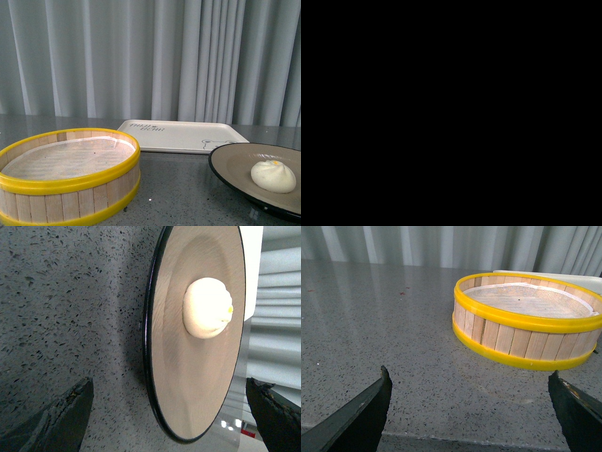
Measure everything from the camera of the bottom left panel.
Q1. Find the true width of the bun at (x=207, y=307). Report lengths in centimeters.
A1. Approximately 4.4 cm

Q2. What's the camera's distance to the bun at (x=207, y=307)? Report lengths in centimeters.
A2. Approximately 16.0 cm

